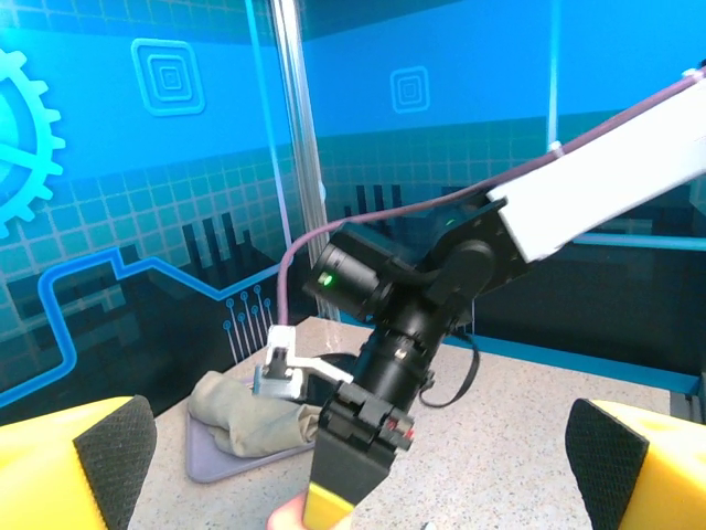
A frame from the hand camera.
Is the spot at pixel (637, 50) nearer to the camera than the spot at pixel (270, 145), or the other way round?
[1] the spot at pixel (637, 50)
[2] the spot at pixel (270, 145)

1

Find the distance between the spot at pixel (89, 456) and the camera.
[1] 23.3 centimetres
[2] 13.0 centimetres
[3] 4.0 centimetres
[4] 7.2 centimetres

4

which is deeper the spot at pixel (143, 28) or the spot at pixel (450, 453)
[1] the spot at pixel (143, 28)
[2] the spot at pixel (450, 453)

1

i need the depth for the spot at pixel (31, 50)
[1] 34.4 centimetres
[2] 54.9 centimetres

2

How far back from the lens is the spot at pixel (338, 180)?
[1] 197.3 centimetres
[2] 93.9 centimetres
[3] 414.2 centimetres
[4] 44.7 centimetres

2

